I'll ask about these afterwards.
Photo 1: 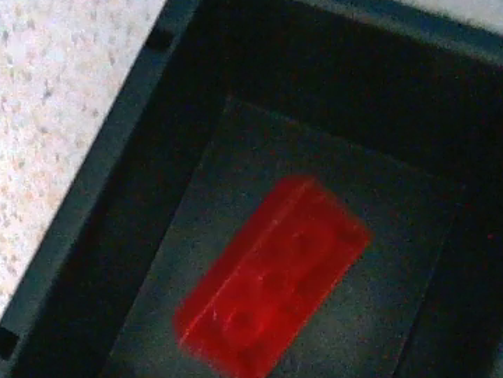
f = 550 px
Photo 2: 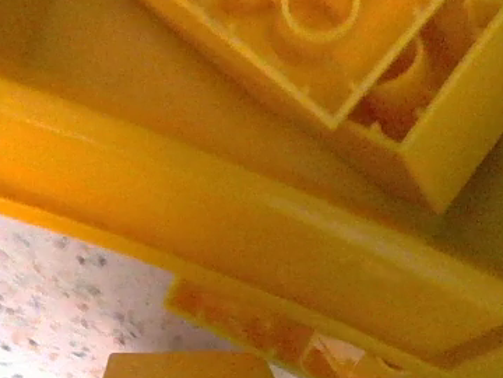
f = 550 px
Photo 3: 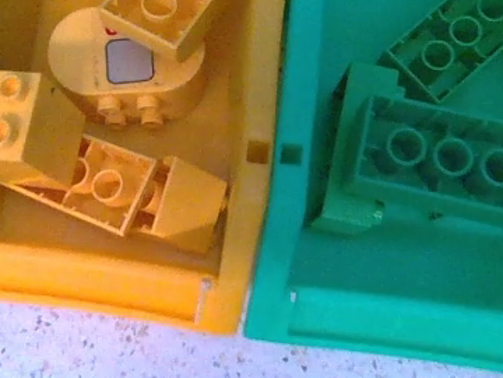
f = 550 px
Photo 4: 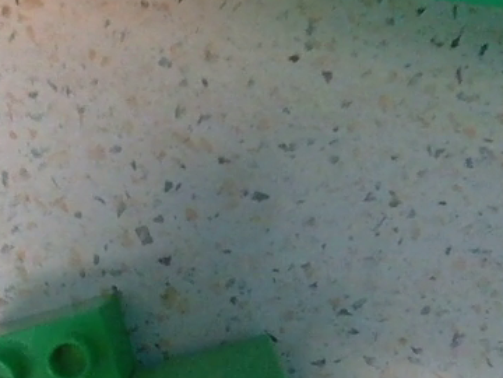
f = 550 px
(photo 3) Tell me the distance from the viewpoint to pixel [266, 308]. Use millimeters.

188 millimeters

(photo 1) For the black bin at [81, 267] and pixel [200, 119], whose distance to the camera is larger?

Pixel [200, 119]

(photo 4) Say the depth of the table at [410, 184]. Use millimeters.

131 millimeters

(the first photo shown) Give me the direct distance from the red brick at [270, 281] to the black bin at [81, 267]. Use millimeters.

62 millimeters

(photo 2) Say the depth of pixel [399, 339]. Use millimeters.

93 millimeters

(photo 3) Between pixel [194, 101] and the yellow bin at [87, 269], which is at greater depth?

Pixel [194, 101]

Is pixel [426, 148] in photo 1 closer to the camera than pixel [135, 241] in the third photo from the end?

No

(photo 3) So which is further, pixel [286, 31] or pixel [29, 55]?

Pixel [29, 55]

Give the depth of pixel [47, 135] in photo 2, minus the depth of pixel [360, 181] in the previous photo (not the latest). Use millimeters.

-114 millimeters

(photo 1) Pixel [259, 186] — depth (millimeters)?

217 millimeters

